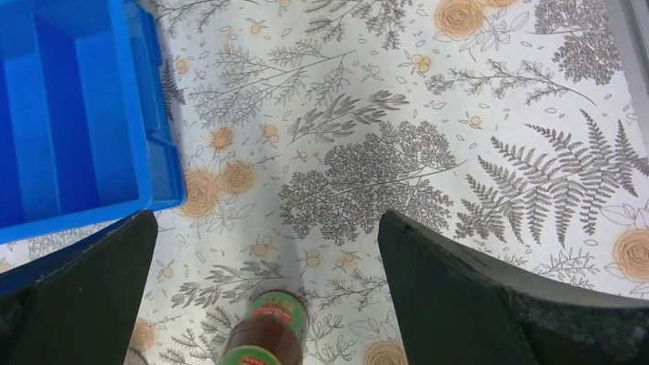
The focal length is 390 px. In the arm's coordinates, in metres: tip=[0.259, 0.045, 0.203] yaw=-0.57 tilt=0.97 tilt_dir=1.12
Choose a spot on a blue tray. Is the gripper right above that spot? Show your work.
Blue tray: pixel (160, 157)
Spot straight below the gripper: (305, 209)
Gap right in the image ≈ -0.116 m
Gap up in the image ≈ 0.043 m
Image right, in the arm's axes = (cos(yaw), sin(yaw)) = (cos(-0.57), sin(-0.57)) = (0.842, -0.540)
Image up, in the arm's axes = (-sin(yaw), cos(yaw)) = (0.540, 0.842)
Move = gap right × image right + gap up × image up = -0.116 × (0.842, -0.540) + 0.043 × (0.540, 0.842) = (-0.074, 0.099) m
New position = tip + move = (0.259, 0.045) + (-0.074, 0.099) = (0.185, 0.144) m
Distance to move = √((-0.074)² + 0.099²) = 0.124 m
Lined up (within 0.02 m)? 0.124 ≥ 0.02, so no
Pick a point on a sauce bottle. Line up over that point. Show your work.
Sauce bottle: pixel (264, 347)
Spot straight below the gripper: (305, 209)
Gap right in the image ≈ -0.014 m
Gap up in the image ≈ -0.076 m
Image right, in the arm's axes = (cos(yaw), sin(yaw)) = (cos(-0.57), sin(-0.57)) = (0.842, -0.540)
Image up, in the arm's axes = (-sin(yaw), cos(yaw)) = (0.540, 0.842)
Move = gap right × image right + gap up × image up = -0.014 × (0.842, -0.540) + (-0.076) × (0.540, 0.842) = (-0.053, -0.056) m
New position = tip + move = (0.259, 0.045) + (-0.053, -0.056) = (0.206, -0.011) m
Distance to move = √((-0.053)² + (-0.056)²) = 0.077 m
Lined up already (within 0.02 m)? 0.077 ≥ 0.02, so no
